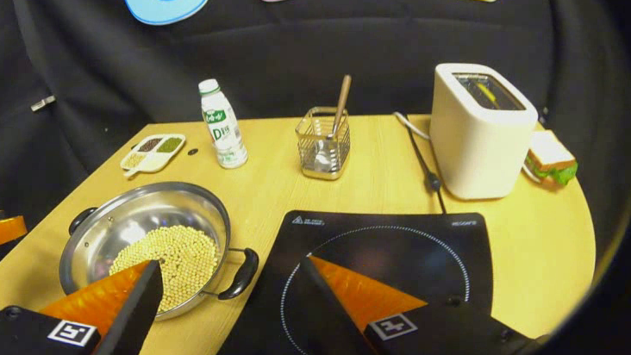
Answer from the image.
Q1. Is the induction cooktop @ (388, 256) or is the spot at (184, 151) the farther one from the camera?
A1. the spot at (184, 151)

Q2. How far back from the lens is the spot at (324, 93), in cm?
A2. 78.8 cm

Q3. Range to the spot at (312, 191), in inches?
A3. 20.1 in

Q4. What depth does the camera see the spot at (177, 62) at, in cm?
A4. 70.0 cm

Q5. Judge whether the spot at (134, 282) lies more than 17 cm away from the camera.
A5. no

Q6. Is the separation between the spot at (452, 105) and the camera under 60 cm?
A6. yes

